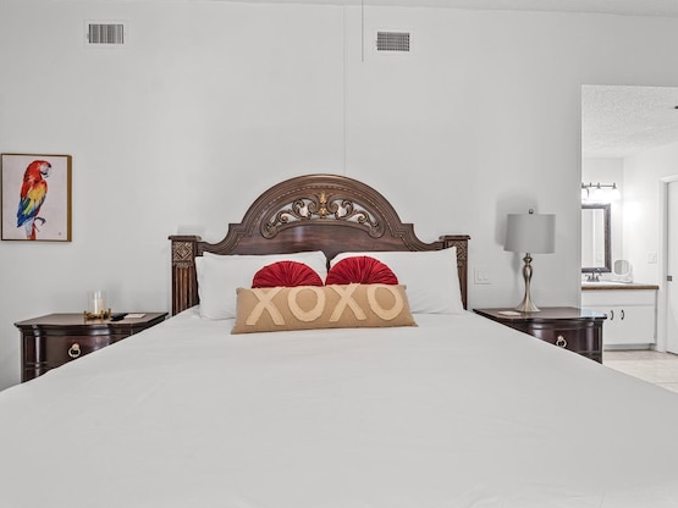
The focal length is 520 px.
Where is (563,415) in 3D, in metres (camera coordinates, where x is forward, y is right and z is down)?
(1.10, 0.48, 0.34)

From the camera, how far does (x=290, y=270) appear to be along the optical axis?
2.65 m

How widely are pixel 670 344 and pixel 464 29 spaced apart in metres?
4.32

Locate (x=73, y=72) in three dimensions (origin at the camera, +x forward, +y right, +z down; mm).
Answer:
(3211, -1627, -1114)

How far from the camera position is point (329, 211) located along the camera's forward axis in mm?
3224

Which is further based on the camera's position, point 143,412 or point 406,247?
point 406,247

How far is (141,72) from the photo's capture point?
3227 mm

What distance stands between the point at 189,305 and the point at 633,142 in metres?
4.87

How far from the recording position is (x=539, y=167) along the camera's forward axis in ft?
11.2

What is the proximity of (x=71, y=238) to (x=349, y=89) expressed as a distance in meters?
1.95

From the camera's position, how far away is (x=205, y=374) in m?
1.49

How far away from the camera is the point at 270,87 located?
3.26 meters

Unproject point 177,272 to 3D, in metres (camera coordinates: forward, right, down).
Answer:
(3.12, -0.96, 0.11)

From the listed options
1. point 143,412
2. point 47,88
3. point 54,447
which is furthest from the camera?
point 47,88

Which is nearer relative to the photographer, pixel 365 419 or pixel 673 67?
pixel 365 419

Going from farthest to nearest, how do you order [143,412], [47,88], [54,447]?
1. [47,88]
2. [143,412]
3. [54,447]

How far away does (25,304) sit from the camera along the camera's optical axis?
319cm

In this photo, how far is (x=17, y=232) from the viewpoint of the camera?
317 centimetres

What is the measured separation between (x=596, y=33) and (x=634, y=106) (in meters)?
0.93

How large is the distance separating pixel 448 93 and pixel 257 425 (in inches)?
111

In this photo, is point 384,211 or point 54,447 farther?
point 384,211

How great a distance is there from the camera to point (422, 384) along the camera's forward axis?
136cm

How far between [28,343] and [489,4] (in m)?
3.35
